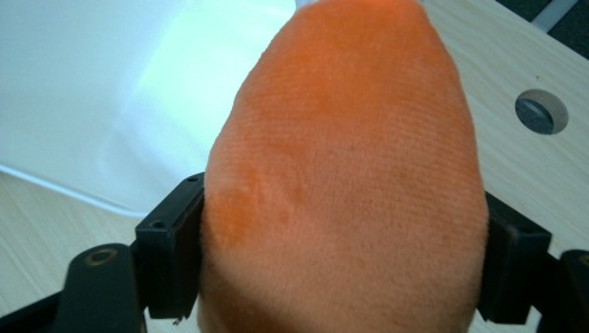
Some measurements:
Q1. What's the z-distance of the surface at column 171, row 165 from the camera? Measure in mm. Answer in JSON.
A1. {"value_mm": 273}

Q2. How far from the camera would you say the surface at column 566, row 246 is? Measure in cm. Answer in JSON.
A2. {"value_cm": 25.2}

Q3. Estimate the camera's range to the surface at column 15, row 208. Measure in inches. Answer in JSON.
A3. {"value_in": 10.4}

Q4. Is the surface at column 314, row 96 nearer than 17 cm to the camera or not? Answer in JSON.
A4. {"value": true}

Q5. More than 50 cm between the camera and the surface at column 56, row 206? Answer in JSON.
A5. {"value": false}

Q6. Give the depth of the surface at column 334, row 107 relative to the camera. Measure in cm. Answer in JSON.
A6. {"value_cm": 6.7}

